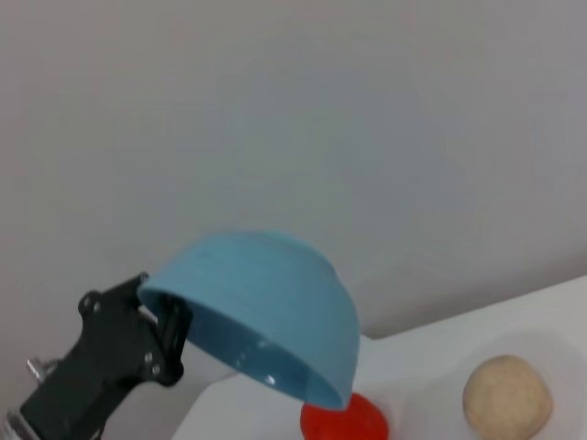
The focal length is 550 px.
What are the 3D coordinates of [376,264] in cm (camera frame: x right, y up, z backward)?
(8.1, -4.6, -58.5)

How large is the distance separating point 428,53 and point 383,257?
0.220 metres

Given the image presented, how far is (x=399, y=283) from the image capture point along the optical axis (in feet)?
1.930

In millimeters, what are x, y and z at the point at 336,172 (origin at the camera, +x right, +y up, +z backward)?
(35, 47, -534)

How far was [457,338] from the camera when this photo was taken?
51.6 cm

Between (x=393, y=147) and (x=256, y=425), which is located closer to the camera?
(x=393, y=147)

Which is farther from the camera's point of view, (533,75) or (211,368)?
(211,368)

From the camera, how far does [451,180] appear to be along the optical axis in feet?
1.608

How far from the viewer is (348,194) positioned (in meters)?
0.544

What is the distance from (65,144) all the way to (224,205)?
20.2 cm

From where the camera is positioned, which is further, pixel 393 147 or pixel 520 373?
pixel 393 147

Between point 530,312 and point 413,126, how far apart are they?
0.605 ft

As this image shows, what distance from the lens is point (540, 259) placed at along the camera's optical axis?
1.648ft

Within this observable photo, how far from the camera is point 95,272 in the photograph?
78.6 centimetres

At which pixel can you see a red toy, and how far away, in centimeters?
[343, 419], 46.5 centimeters

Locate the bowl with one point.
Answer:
[276, 308]

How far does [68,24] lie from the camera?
546 mm

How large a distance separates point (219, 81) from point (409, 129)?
183mm

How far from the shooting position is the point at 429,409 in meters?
0.471
